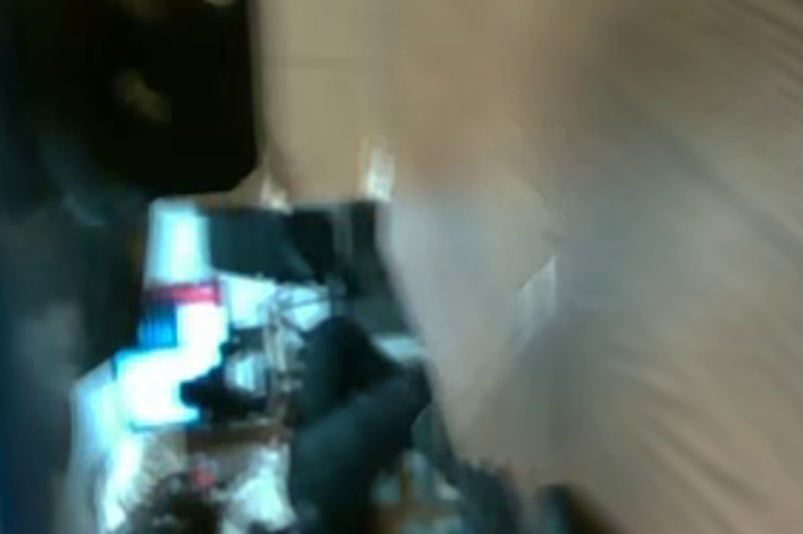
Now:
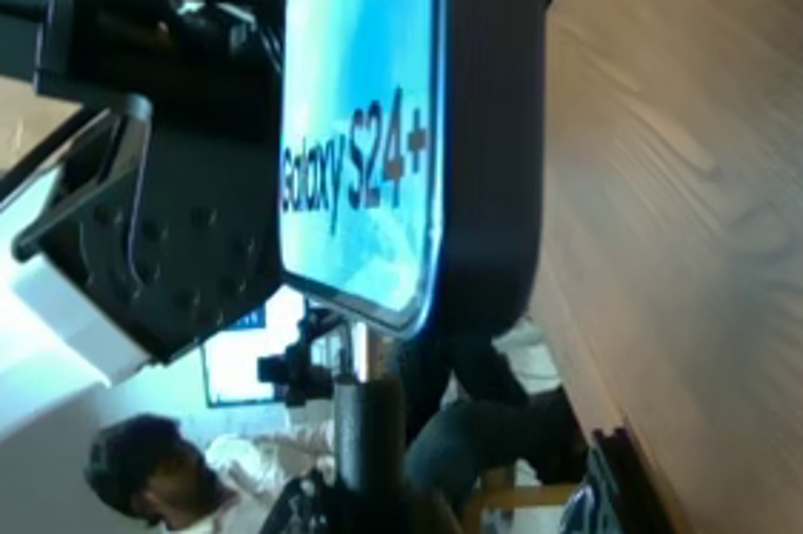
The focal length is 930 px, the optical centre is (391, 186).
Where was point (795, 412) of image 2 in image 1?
[623, 457]
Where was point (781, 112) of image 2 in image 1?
[606, 192]
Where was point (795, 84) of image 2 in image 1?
[616, 169]
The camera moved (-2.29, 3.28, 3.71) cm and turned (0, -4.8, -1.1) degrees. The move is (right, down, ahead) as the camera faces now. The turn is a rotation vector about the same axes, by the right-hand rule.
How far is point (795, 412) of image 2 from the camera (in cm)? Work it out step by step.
In image 1: (623, 457)
Lens distortion: small
Without the rotation = (623, 457) rotated by (0, 4.8, 1.1) degrees = (702, 469)
Shift in x = 702 - 795 = -93 px
Pixels from centre = 702 - 391 = 311 px
Depth = (focal length * move right - pixels from centre * move ahead) / shift = (930 * (-2.29) - 311 * 3.71) / (-93) = (-2129.7 - 1153.81) / (-93) = -3283.51 / (-93) = 35.3 cm
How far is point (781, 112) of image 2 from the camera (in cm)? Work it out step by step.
In image 1: (606, 192)
Lens distortion: small
Without the rotation = (606, 192) rotated by (0, 4.8, 1.1) degrees = (690, 197)
Shift in x = 690 - 781 = -91 px
Pixels from centre = 690 - 391 = 299 px
Depth = (focal length * move right - pixels from centre * move ahead) / shift = (930 * (-2.29) - 299 * 3.71) / (-91) = (-2129.7 - 1109.29) / (-91) = -3238.99 / (-91) = 35.6 cm
